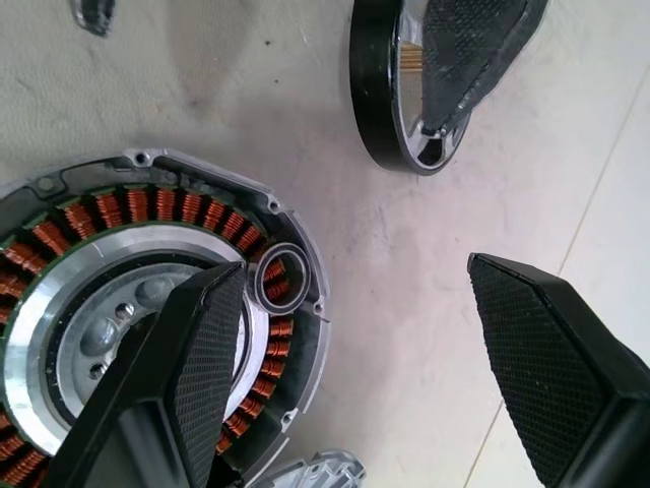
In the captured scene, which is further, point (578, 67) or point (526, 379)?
point (578, 67)

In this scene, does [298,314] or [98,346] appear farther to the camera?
[298,314]

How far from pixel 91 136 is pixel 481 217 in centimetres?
19.8

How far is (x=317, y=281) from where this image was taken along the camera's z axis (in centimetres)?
13.0

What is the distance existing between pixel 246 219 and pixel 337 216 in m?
0.056

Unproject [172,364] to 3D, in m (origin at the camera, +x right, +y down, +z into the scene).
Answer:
(-0.023, 0.019, 0.062)

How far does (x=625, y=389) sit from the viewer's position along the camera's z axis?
0.056 meters

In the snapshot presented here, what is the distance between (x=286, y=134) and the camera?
0.140 metres

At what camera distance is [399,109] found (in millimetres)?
139

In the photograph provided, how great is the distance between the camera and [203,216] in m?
0.108

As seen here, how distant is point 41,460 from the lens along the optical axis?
3.59 inches

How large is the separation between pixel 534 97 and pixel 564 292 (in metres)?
0.221

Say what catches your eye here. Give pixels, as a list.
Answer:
- spoked rotor (402, 97)

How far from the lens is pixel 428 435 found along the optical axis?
0.218 m

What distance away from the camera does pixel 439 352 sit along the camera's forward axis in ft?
0.703

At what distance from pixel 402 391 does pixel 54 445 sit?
0.151 m

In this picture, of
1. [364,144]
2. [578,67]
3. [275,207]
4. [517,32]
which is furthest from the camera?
[578,67]

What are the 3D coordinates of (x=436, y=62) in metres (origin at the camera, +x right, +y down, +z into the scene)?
(0.026, -0.040, 0.089)
